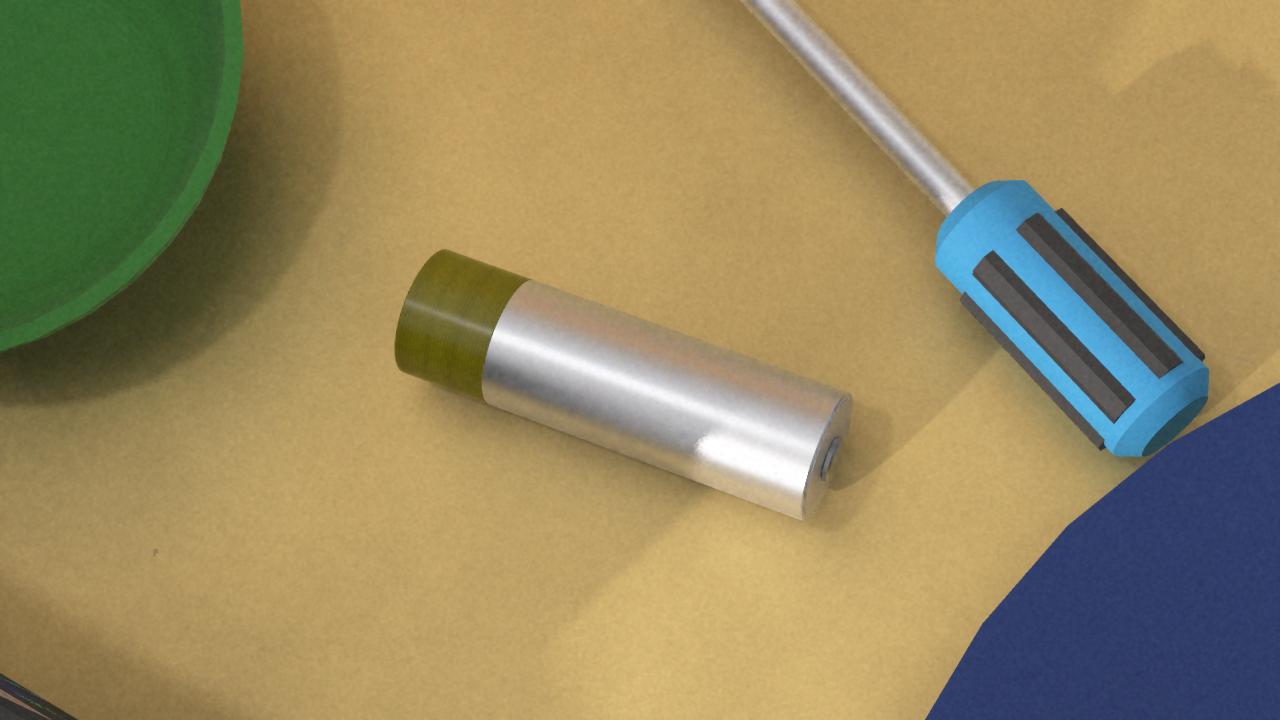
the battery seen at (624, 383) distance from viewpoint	15.4 inches
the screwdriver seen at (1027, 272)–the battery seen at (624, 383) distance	2.5 inches
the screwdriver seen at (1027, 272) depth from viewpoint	15.2 inches
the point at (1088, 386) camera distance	15.0 inches
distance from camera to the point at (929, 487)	15.7 inches
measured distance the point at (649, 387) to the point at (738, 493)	0.8 inches
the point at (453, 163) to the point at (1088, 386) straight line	4.5 inches
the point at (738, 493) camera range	15.4 inches
